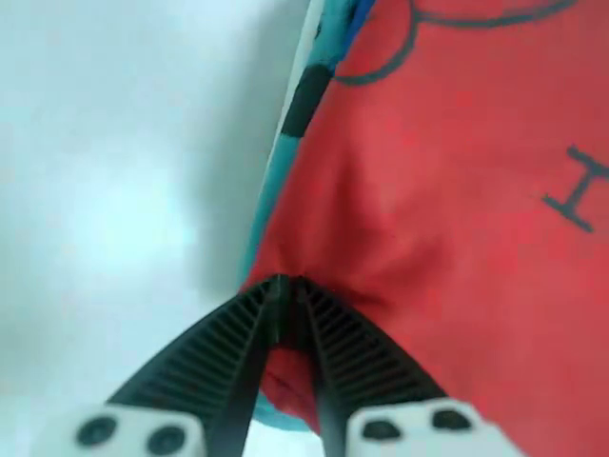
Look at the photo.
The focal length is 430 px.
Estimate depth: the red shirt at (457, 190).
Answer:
Looks like 14.4 cm.
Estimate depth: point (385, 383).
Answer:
Looks like 8.9 cm.
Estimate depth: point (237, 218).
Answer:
Looks like 16.7 cm.
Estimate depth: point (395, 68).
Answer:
Looks like 13.5 cm.
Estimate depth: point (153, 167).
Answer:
Looks like 16.0 cm.
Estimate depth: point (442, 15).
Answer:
Looks like 13.5 cm.
